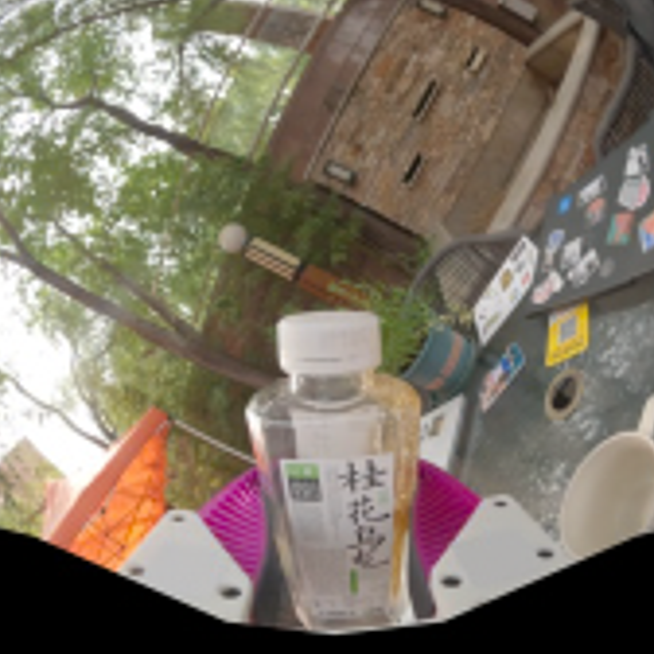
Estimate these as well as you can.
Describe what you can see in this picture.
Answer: A clear plastic bottle with a white cap and Chinese writing on its label is in front of the camera, with a glass patio table holding a sticker-covered dark object and a pale cup, a potted plant, trees and a stone wall behind it, all tilted sideways.
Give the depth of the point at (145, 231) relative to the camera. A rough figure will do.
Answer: I'd say 10 feet.
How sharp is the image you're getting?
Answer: Somewhat blurry and low resolution
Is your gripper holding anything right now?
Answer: Yes, it appears to be holding a clear plastic bottle with a white cap.
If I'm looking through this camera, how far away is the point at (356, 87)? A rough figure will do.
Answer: About 9 feet.
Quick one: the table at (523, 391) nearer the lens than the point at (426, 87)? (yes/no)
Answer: Yes.
